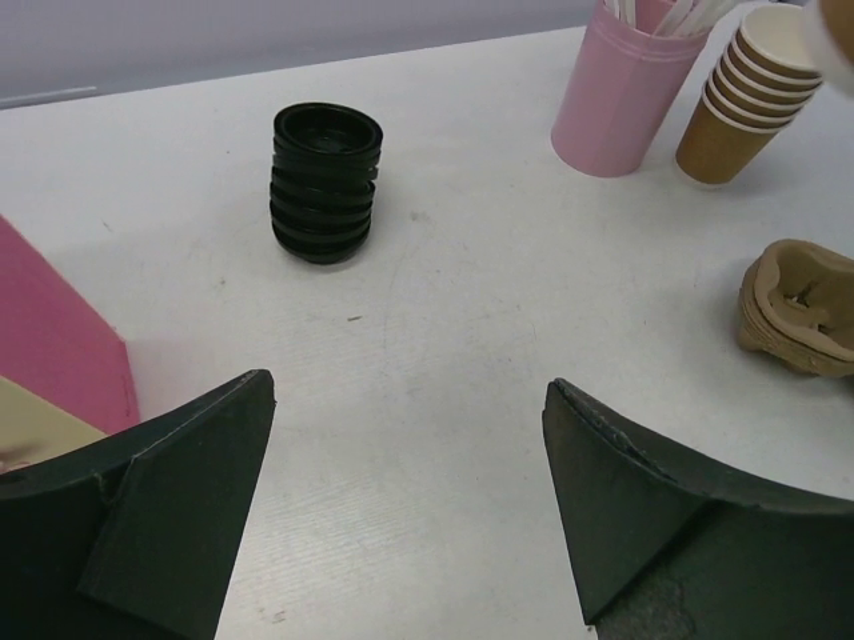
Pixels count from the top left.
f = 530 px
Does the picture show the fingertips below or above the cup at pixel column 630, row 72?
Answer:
below
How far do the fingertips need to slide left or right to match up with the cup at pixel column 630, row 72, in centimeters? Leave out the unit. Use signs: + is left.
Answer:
-18.0
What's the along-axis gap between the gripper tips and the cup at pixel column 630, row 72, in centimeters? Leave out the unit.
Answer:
38.2
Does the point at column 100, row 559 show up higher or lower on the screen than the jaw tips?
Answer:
lower
